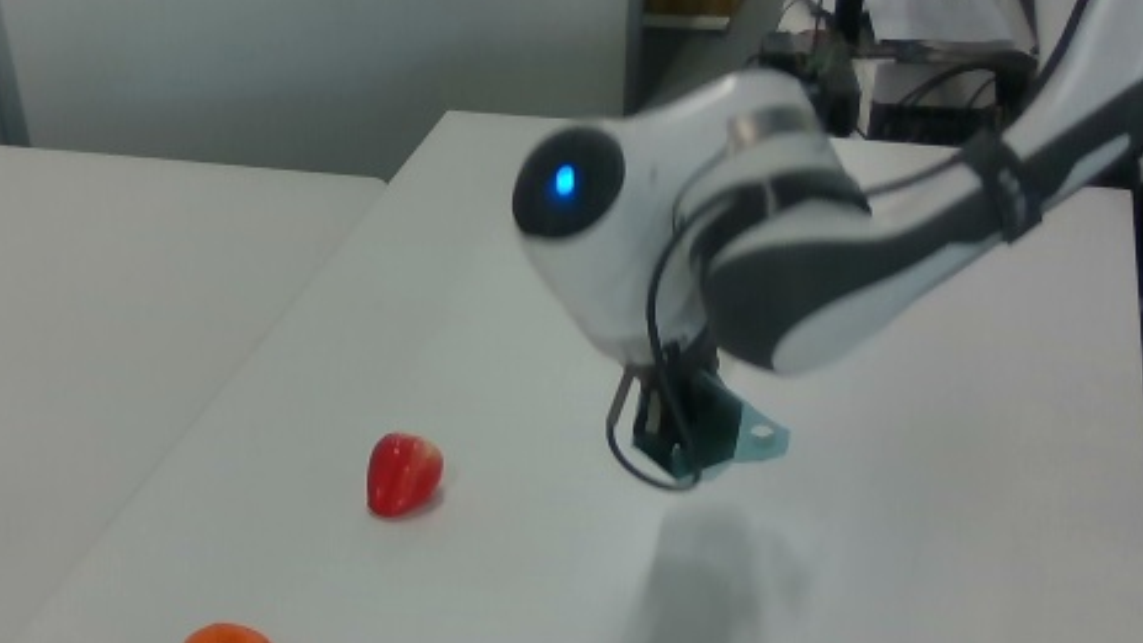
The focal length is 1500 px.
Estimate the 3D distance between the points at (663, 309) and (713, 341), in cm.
10.4
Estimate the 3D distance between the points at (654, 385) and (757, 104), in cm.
23.6
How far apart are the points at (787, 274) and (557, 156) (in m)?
0.141
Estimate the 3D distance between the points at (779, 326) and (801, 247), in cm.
4.2
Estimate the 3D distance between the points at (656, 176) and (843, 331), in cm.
13.0
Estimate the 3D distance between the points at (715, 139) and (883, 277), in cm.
11.9
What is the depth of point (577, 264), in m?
0.834
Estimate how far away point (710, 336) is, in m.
0.988
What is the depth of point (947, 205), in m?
0.776
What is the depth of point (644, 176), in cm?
81.3
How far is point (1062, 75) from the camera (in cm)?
76.1
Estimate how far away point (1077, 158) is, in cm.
76.4
